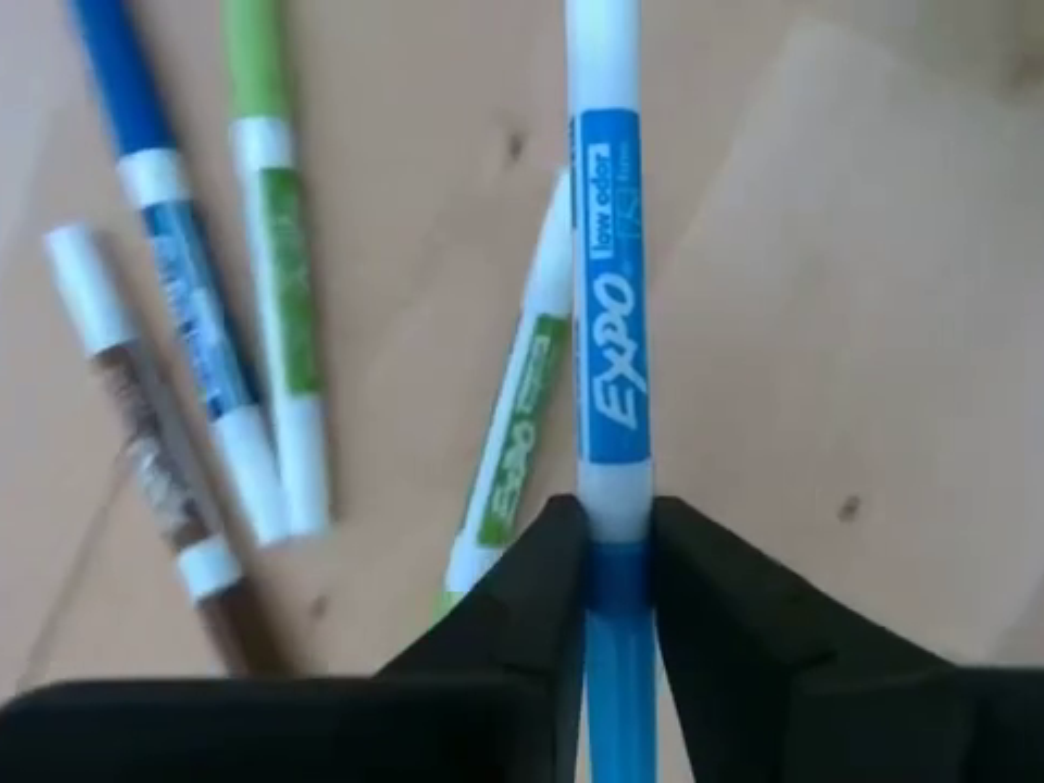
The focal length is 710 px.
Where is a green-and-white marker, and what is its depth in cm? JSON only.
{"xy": [264, 140], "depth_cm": 14.2}
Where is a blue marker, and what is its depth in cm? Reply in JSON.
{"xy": [148, 166], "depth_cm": 14.5}
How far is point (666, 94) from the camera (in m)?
0.14
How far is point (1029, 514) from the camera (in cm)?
12.9
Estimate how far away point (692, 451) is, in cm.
13.7
